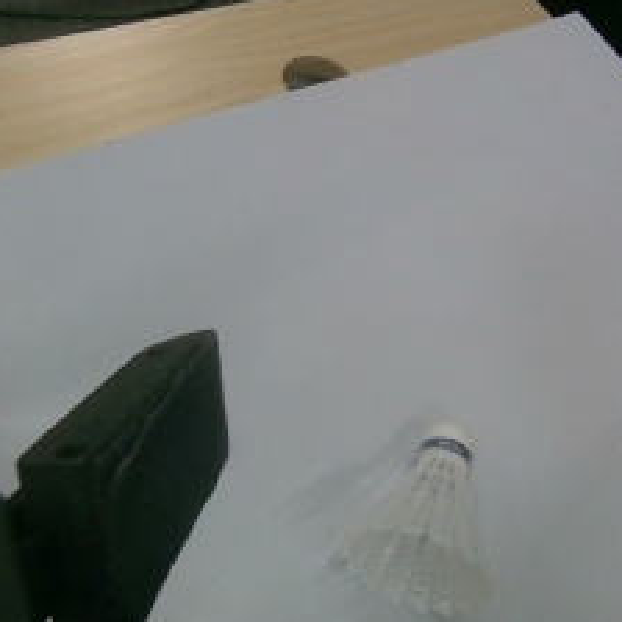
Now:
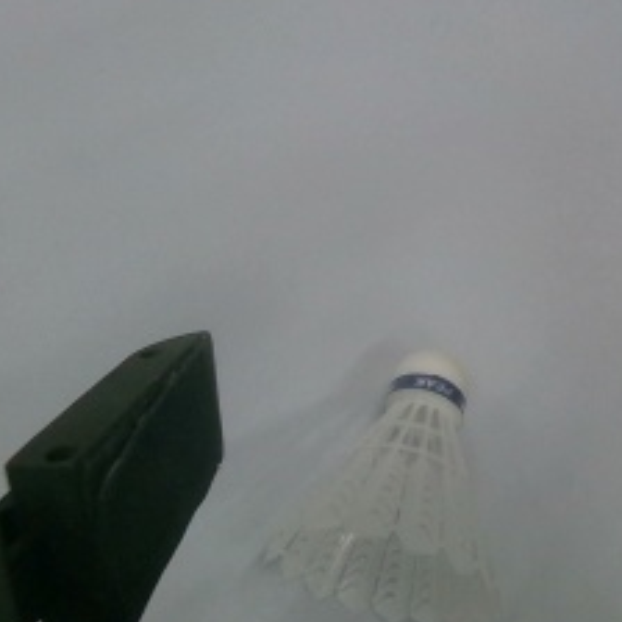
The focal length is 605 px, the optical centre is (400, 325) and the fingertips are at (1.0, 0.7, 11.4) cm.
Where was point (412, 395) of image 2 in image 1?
[436, 451]
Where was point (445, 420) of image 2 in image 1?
[458, 469]
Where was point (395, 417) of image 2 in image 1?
[424, 466]
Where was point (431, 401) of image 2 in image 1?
[449, 456]
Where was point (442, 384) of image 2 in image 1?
[456, 445]
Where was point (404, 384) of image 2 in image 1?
[429, 444]
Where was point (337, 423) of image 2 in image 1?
[384, 471]
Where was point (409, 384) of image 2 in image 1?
[433, 444]
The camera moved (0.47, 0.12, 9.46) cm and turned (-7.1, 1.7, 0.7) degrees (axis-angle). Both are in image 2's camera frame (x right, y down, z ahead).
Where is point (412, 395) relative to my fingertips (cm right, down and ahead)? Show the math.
In image 1: (436, 451)
Lens distortion: small
Corrected for the turn = (436, 451) rotated by (7.1, -1.7, -0.7) degrees = (419, 374)
Shift in y = 374 - 395 = -21 px
Pixels from centre = 374 - 325 = 49 px
Depth = (focal length × move down - pixels from centre × move ahead) / shift = (605 × 0.12 - 49 × 9.46) / (-21) = (72.6 - 463.54) / (-21) = -390.94 / (-21) = 18.6 cm
Right of the camera = (x - centre x) × depth / focal length = (412 - 400) × 18.6 / 605 = 0.4 cm
Down from the camera = (y - centre y) × depth / focal length = (395 - 325) × 18.6 / 605 = 2.2 cm
Offset = (right, down, depth) - fingertips = (0.4, 2.2, 18.6) - (1.0, 0.7, 11.4) = (-0.6, 1.5, 7.2) cm
Would closing now pinch that exact spot? no
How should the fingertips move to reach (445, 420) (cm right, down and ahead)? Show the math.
In image 1: (458, 469)
Lens distortion: small
Corrected for the turn = (458, 469) rotated by (7.1, -1.7, -0.7) degrees = (440, 391)
Shift in y = 391 - 420 = -29 px
Pixels from centre = 391 - 325 = 66 px
Depth = (focal length × move down - pixels from centre × move ahead) / shift = (605 × 0.12 - 66 × 9.46) / (-29) = (72.6 - 624.36) / (-29) = -551.76 / (-29) = 19.0 cm
Right of the camera = (x - centre x) × depth / focal length = (445 - 400) × 19.0 / 605 = 1.4 cm
Down from the camera = (y - centre y) × depth / focal length = (420 - 325) × 19.0 / 605 = 3.0 cm
Offset = (right, down, depth) - fingertips = (1.4, 3.0, 19.0) - (1.0, 0.7, 11.4) = (0.4, 2.3, 7.6) cm
Would closing now pinch that exact spot? no
